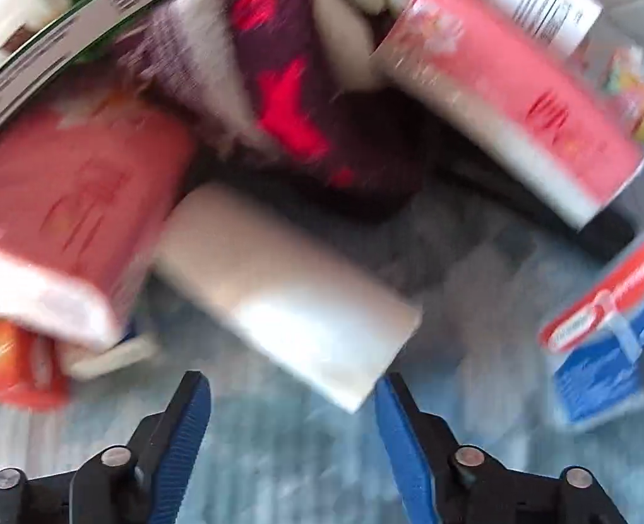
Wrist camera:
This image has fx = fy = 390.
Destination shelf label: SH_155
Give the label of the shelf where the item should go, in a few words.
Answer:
SH_155
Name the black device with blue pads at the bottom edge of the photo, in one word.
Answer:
gripper
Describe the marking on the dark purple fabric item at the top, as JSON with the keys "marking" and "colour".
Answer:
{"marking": "patches", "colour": "bright red-pink"}
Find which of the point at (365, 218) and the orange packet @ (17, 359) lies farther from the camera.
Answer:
The point at (365, 218)
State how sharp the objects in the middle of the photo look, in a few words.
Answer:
blurry and out of focus
